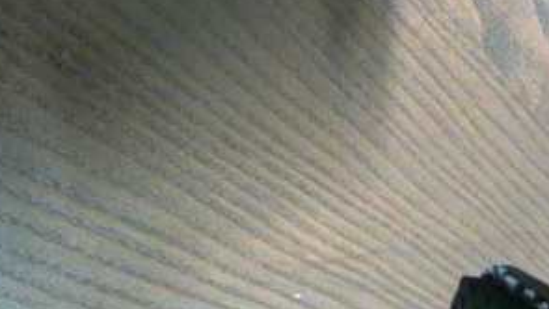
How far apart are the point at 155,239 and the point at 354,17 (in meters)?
0.066

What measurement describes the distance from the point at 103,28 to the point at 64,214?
35 millimetres

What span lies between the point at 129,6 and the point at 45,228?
43 mm

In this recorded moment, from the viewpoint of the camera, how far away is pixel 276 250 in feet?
0.493

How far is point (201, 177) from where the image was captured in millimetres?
127

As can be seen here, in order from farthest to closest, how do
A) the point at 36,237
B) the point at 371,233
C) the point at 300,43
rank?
the point at 371,233 → the point at 300,43 → the point at 36,237

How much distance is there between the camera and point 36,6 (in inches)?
3.60

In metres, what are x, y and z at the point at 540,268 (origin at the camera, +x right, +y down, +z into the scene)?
(0.099, 0.042, 0.251)

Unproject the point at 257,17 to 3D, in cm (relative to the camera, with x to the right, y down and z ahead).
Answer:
(-0.4, -2.8, 12.2)

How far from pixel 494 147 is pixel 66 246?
0.138 metres

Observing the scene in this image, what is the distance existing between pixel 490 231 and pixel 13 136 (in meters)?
0.167

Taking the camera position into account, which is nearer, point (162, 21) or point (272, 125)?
point (162, 21)

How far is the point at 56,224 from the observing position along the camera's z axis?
4.27 inches

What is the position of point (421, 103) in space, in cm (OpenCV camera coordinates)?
(3.8, -1.4, 16.7)

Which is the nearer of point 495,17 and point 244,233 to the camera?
point 244,233

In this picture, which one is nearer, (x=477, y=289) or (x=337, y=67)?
(x=477, y=289)

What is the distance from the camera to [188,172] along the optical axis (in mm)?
124

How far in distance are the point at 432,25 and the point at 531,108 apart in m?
0.065

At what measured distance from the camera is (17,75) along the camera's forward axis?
9.4 cm

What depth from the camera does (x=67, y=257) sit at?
4.43 inches

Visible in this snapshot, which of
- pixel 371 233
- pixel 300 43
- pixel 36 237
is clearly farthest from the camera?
pixel 371 233

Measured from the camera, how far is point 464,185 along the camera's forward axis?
19.5cm

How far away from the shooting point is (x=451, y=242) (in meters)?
0.201
